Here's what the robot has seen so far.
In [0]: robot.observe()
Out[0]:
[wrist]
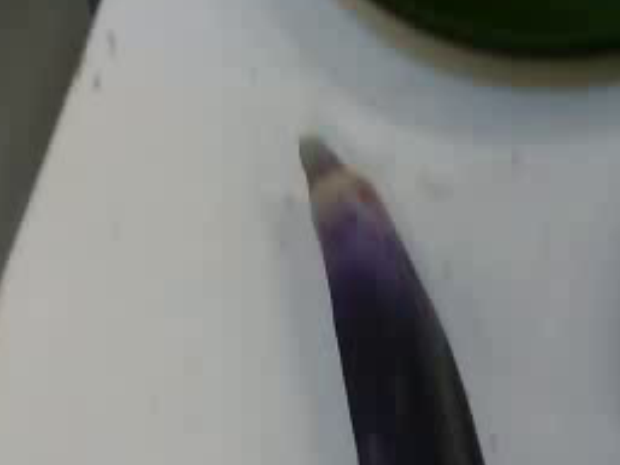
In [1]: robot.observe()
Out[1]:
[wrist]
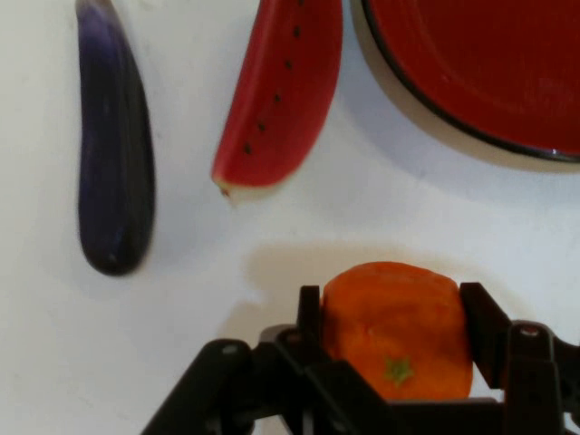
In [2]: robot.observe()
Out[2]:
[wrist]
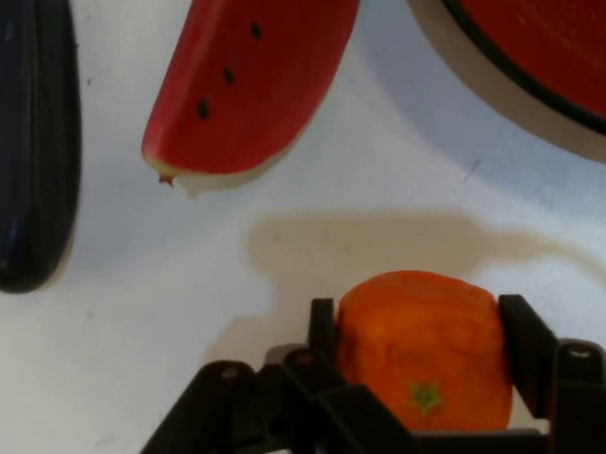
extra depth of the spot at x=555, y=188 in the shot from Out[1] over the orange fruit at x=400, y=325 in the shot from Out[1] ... 15.2 centimeters
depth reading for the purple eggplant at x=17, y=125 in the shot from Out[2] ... 26.3 centimeters
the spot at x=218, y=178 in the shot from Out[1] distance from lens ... 27.7 centimeters
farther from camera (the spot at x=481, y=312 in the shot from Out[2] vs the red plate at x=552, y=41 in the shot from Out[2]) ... the red plate at x=552, y=41 in the shot from Out[2]
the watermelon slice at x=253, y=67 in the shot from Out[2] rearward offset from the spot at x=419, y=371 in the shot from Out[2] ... 5.9 centimeters
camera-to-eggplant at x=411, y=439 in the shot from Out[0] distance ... 45.0 centimeters
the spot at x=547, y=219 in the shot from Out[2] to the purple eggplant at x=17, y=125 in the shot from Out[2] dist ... 21.6 centimeters
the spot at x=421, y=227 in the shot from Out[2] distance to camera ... 25.8 centimeters
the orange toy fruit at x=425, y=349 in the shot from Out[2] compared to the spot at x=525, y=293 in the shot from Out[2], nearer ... the orange toy fruit at x=425, y=349 in the shot from Out[2]
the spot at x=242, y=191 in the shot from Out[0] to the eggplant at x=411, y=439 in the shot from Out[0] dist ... 12.5 centimeters
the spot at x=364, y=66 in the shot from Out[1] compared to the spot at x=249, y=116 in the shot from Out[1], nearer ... the spot at x=249, y=116 in the shot from Out[1]
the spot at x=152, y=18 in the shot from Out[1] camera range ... 37.7 centimeters
